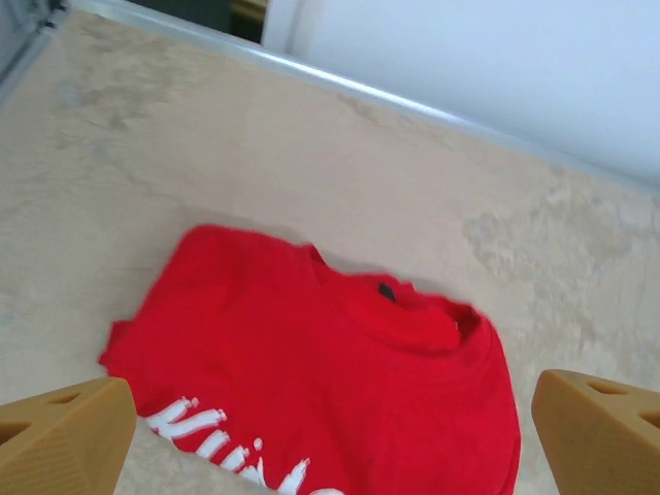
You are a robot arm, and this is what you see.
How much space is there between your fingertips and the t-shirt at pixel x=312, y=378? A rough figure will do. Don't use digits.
nineteen centimetres
